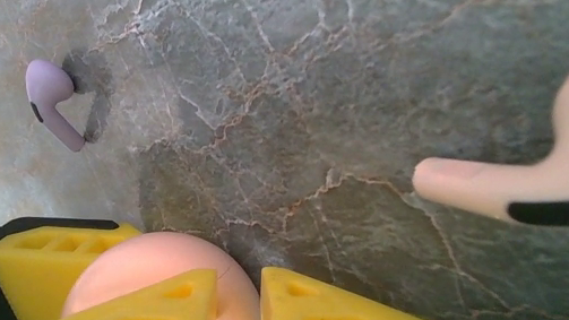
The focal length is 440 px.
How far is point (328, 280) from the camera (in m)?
0.09
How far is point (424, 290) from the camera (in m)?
0.07
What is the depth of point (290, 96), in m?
0.08
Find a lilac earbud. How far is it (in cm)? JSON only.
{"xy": [49, 85], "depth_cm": 13.6}
